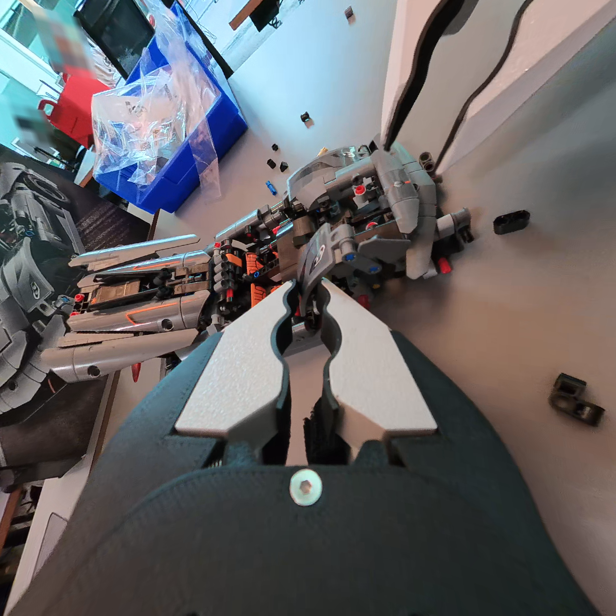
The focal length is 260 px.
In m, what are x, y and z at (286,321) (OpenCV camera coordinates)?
(-0.009, 0.005, 0.101)

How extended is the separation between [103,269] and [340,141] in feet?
0.778

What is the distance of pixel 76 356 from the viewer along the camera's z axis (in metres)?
0.180

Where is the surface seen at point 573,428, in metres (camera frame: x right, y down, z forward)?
(0.111, 0.050, 0.108)

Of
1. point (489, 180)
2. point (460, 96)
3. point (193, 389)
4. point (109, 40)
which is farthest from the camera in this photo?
point (109, 40)

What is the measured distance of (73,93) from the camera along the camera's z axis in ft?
5.882

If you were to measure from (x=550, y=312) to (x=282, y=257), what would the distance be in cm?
14.9

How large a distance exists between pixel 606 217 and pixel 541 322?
57 millimetres

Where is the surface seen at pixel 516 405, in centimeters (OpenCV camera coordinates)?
(9.7, 4.5, 12.0)

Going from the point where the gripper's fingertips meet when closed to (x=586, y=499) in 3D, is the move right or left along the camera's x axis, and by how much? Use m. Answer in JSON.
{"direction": "right", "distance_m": 0.109}

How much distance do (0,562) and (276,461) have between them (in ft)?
6.198

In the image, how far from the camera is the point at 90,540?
4.6 centimetres

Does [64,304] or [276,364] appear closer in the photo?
[276,364]

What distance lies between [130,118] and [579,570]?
0.613 m

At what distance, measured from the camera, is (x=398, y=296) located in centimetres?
16.8

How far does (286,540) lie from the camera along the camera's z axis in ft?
0.140

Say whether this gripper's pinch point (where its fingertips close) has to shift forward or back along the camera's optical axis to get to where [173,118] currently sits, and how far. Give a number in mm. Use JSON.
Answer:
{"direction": "forward", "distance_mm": 212}

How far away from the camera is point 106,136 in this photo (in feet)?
1.189

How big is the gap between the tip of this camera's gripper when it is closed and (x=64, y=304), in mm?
395

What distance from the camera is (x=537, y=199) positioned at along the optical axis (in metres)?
0.140

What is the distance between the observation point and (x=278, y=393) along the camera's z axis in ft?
0.235

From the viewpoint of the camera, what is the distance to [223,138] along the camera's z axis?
1.177 ft

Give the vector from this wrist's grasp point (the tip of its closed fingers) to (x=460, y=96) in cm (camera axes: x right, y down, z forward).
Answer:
(11.0, -13.7, 3.5)

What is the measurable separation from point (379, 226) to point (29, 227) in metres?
0.457

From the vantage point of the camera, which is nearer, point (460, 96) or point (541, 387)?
point (541, 387)

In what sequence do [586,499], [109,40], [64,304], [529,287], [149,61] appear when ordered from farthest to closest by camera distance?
[109,40] → [149,61] → [64,304] → [529,287] → [586,499]

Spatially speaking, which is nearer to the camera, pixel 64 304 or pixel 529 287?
pixel 529 287
